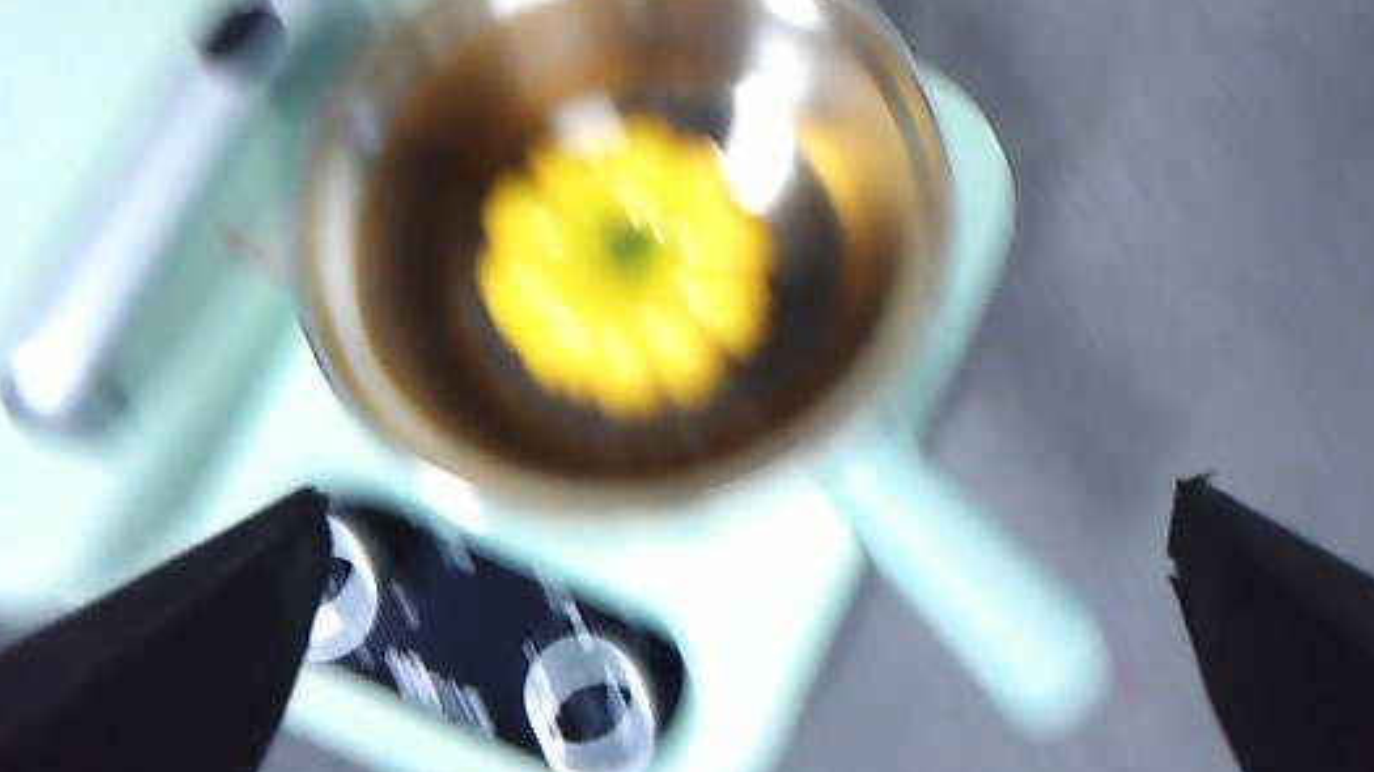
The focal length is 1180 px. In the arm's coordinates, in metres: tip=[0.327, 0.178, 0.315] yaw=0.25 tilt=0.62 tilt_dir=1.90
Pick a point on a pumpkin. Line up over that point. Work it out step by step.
Pumpkin: pixel (626, 265)
Spot straight below the gripper: (785, 529)
Error right in the image ≈ -0.041 m
Error up in the image ≈ 0.065 m
Image right, in the arm's axes = (cos(yaw), sin(yaw)) = (cos(0.25), sin(0.25)) = (0.969, 0.247)
Image up, in the arm's axes = (-sin(yaw), cos(yaw)) = (-0.247, 0.969)
Move = error right · image right + error up · image up = -0.041 · (0.969, 0.247) + 0.065 · (-0.247, 0.969) = (-0.056, 0.053) m
Goal = tip + move = (0.327, 0.178) + (-0.056, 0.053) = (0.271, 0.231) m
Length of the move = √((-0.056)² + 0.053²) = 0.077 m
Lined up before the move (within 0.02 m)? 0.077 ≥ 0.02, so no
